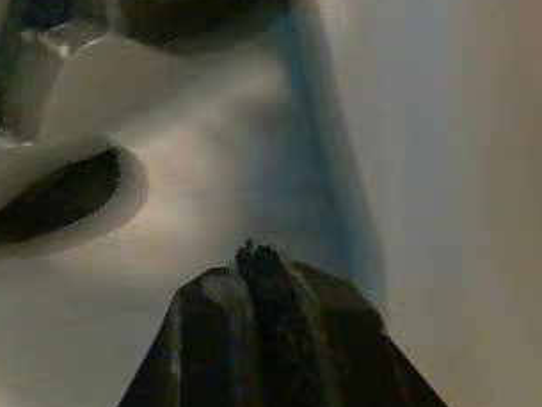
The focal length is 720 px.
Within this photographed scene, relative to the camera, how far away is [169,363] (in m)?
0.08

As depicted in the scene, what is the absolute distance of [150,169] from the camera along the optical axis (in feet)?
1.87

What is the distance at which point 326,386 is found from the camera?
0.245ft

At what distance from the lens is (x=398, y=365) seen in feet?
0.27

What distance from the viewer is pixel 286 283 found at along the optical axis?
90 millimetres

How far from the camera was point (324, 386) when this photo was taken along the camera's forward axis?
0.245 feet

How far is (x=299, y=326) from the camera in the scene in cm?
8.3

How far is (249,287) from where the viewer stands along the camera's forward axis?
90 mm

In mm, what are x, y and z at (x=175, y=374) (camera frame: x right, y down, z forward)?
(-10, 18, 75)

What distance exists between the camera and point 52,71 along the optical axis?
32.1 cm
